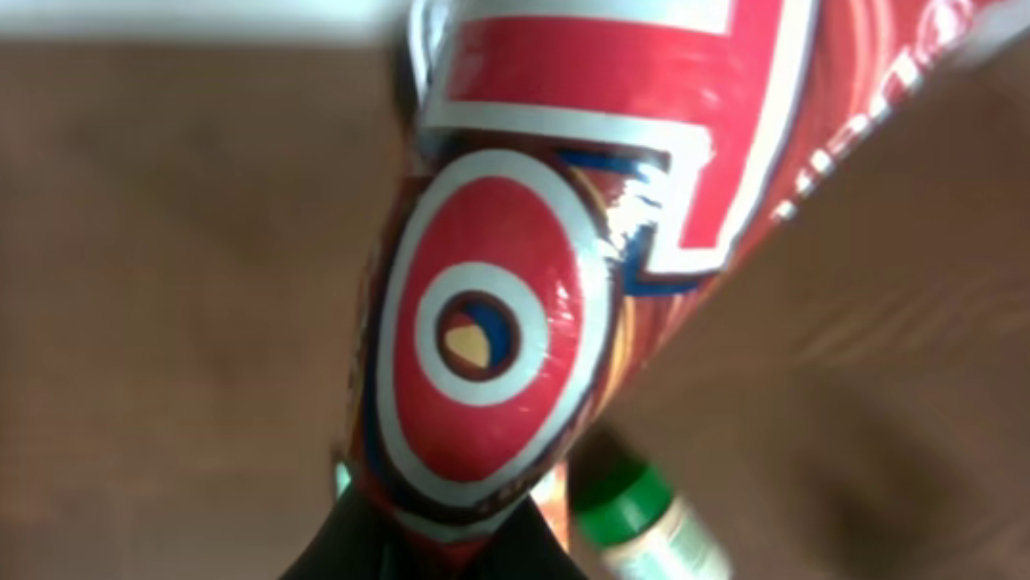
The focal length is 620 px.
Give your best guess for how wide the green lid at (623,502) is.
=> 4.0 centimeters
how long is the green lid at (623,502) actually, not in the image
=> 6.3 centimeters
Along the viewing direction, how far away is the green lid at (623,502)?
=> 39.4 centimeters
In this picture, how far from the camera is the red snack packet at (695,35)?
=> 5.7 centimeters
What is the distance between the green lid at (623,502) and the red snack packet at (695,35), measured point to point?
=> 39.7 centimeters
